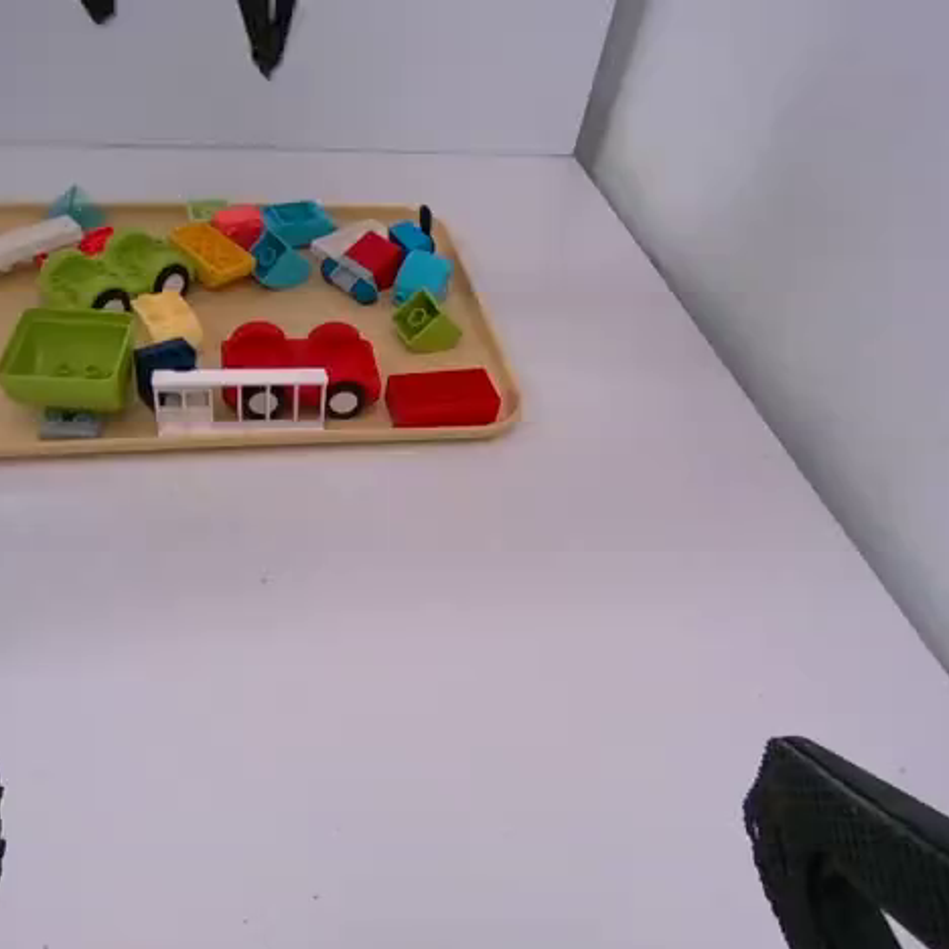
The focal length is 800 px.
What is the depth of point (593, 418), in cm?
52.2
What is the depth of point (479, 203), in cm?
70.6
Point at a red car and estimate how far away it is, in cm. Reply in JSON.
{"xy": [335, 349], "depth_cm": 49.1}
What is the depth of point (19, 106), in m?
0.66
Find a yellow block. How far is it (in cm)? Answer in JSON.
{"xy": [163, 313], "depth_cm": 50.8}
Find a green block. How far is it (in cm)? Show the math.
Location: (69, 359)
Edge pixels: (3, 354), (133, 363)
Size in pixels = √((133 − 3)² + (363 − 354)²) = 130 px
True size ≈ 7.1 cm
Distance from the camera = focal length × true size ÷ size in pixels = 800 × 7.1 ÷ 130 = 43.7 cm
